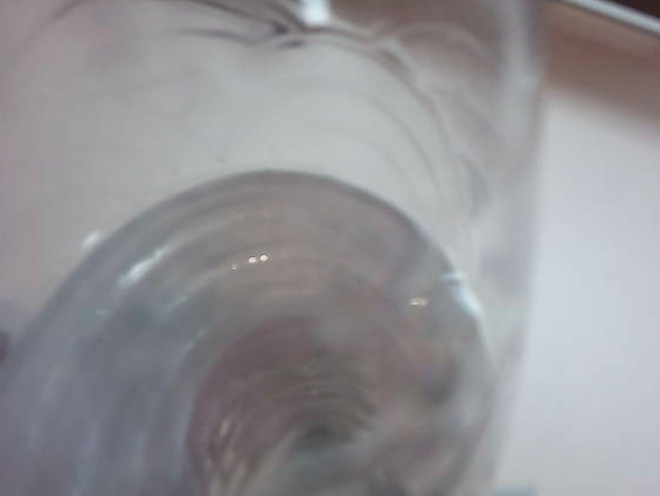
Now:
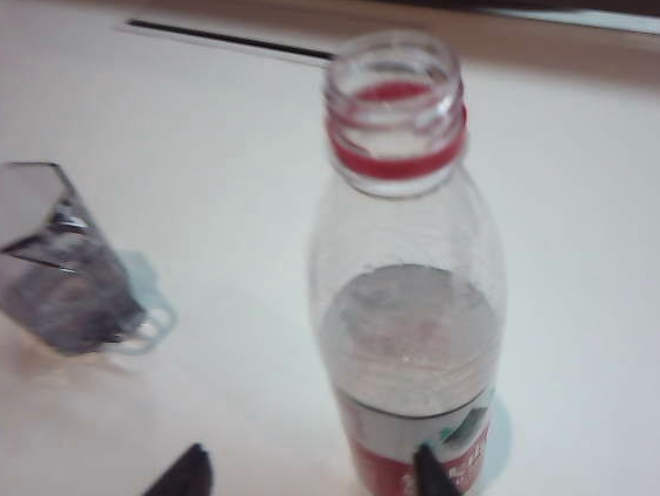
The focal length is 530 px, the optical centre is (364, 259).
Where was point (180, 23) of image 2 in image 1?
out of view
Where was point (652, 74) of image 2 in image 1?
[573, 75]
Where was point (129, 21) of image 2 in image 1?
out of view
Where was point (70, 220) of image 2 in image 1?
out of view
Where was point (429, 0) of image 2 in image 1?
out of view
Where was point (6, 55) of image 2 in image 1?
out of view
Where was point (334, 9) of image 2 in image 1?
out of view
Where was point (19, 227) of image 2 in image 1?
out of view
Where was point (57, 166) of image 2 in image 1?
out of view
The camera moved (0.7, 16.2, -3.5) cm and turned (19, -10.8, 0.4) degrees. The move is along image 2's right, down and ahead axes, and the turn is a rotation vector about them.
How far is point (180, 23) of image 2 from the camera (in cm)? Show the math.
Match in image 1: out of view, so can't triangulate
Depth by eye ≈ 66.8 cm
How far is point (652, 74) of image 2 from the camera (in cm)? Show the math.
Match in image 1: (573, 75)
Lens distortion: small
With the camera's turn undone = (573, 75) rotated by (-19, 10.8, -0.4) degrees = (682, 248)
Disparity in y = 248 - 74 = 174 px
Pixels from centre = 248 - 259 = -11 px
Depth = (focal length * move down - pixels from centre * move ahead) / disparity = (530 * 16.2 - (-11) * (-3.5)) / 174 = (8586 - 38.5) / 174 = 8547.5 / 174 = 49.1 cm
